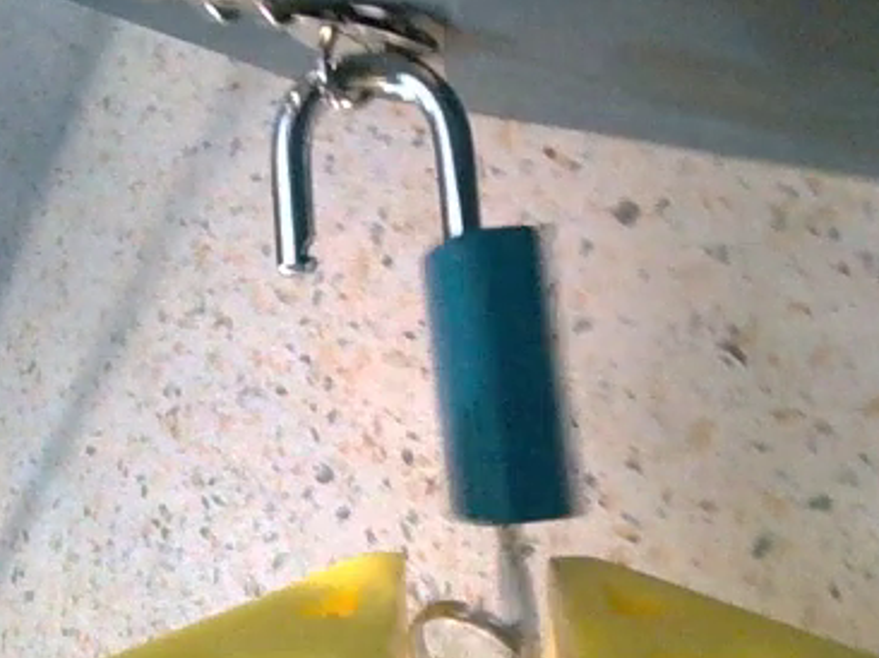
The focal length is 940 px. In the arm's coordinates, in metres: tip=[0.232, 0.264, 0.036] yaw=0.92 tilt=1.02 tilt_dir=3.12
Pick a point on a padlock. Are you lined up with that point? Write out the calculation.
Padlock: pixel (488, 294)
Spot straight below the gripper: (645, 592)
Offset right in the picture ≈ 0.018 m (as if seen from straight overhead; perspective puts the point's pixel left of the landing spot)
Offset up in the picture ≈ 0.026 m
Picture right, in the arm's axes = (cos(yaw), sin(yaw)) = (cos(0.92), sin(0.92)) = (0.606, 0.796)
Picture up, in the arm's axes = (-sin(yaw), cos(yaw)) = (-0.796, 0.606)
Move = offset right * picture right + offset up * picture up = 0.018 * (0.606, 0.796) + 0.026 * (-0.796, 0.606) = (-0.010, 0.030) m
New position = tip + move = (0.232, 0.264) + (-0.010, 0.030) = (0.222, 0.294) m
Distance to move = sqrt((-0.010)^2 + 0.030^2) = 0.032 m
Lined up (within 0.02 m)? 0.032 >= 0.02, so no
